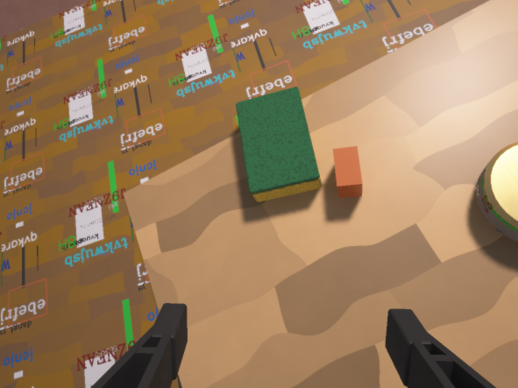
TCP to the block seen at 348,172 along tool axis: 9.1 inches.
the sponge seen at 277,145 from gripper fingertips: 10.5 inches.
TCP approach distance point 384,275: 8.1 inches.
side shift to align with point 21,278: 11.0 inches left.
